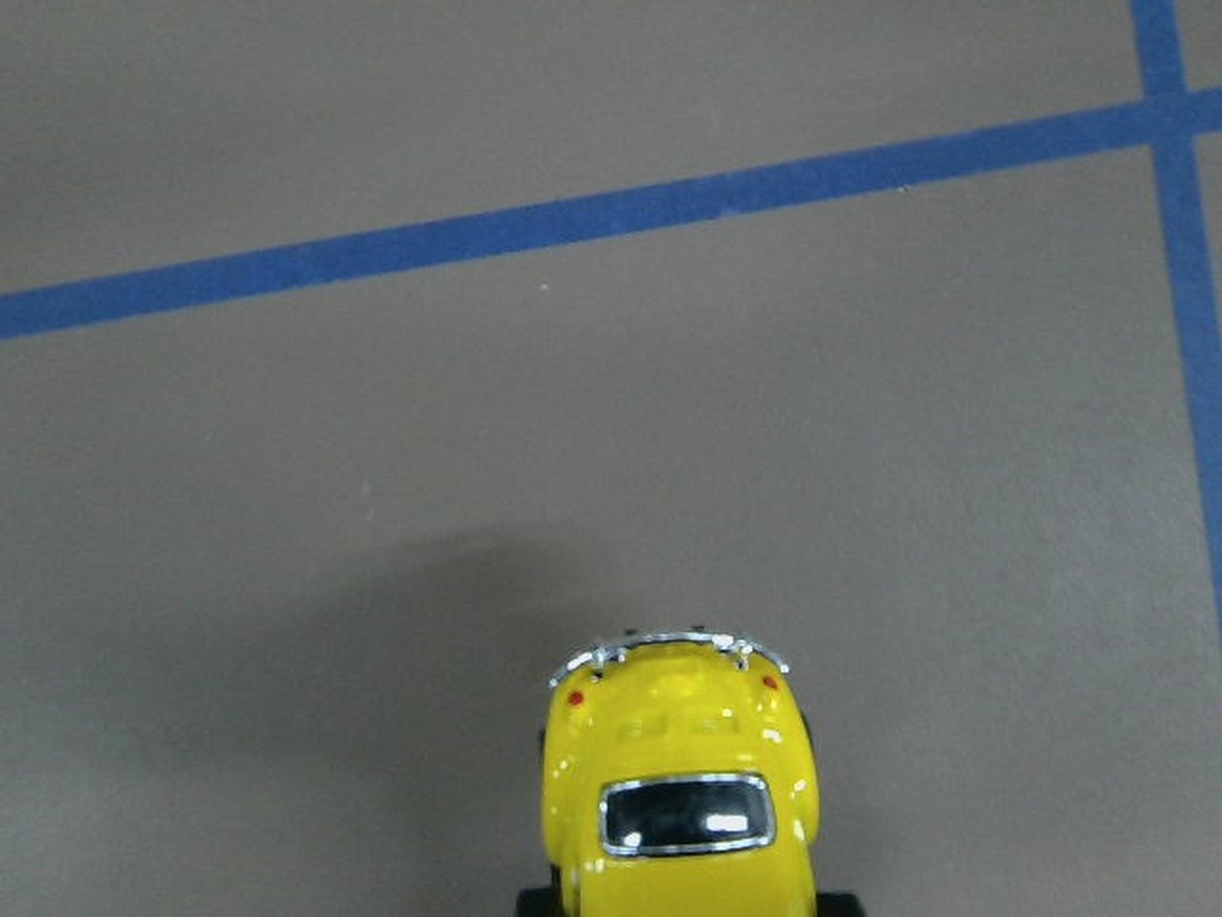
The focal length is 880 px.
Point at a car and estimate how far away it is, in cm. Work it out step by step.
Position in the image: (680, 784)
Edge pixels: (543, 772), (814, 772)
Apparent span = 814 - 543 = 271 px
Physical span ≈ 4.1 cm
Depth = focal length * physical span / apparent span = 880 * 4.1 / 271 = 13.3 cm
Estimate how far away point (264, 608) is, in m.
0.20
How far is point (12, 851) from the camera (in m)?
0.20
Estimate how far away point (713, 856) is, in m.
0.12
